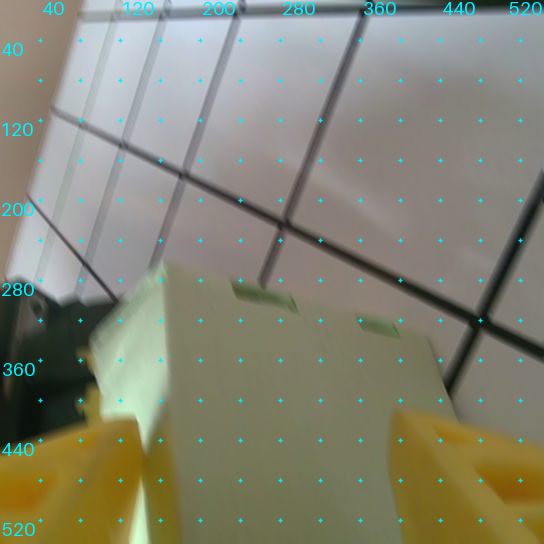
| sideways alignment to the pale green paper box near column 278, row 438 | right 3 mm |
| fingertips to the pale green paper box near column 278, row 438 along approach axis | 6 mm |
